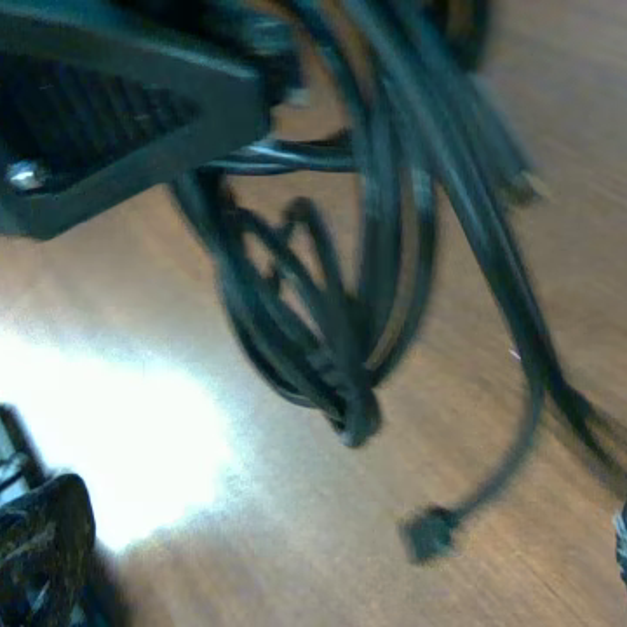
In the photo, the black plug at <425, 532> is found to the right of the gripper.
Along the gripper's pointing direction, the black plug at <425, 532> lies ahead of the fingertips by 20.8 cm.
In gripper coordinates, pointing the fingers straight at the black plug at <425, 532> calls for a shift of 4.2 cm right and 21.8 cm down.
